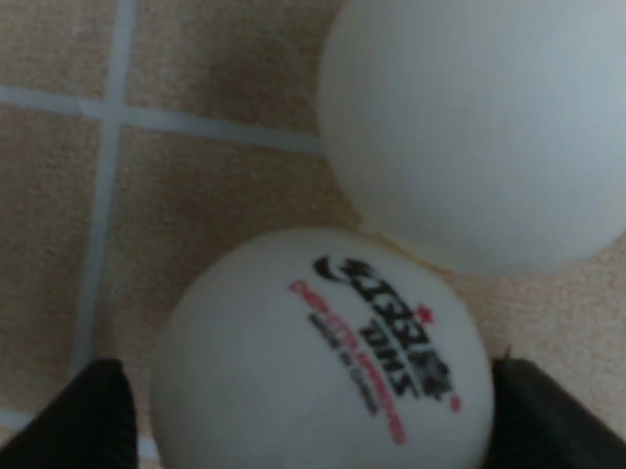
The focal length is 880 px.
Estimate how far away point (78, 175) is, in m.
0.13
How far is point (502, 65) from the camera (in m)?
0.09
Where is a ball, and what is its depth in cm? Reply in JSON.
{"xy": [324, 376], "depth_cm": 9.0}
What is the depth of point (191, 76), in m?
0.13
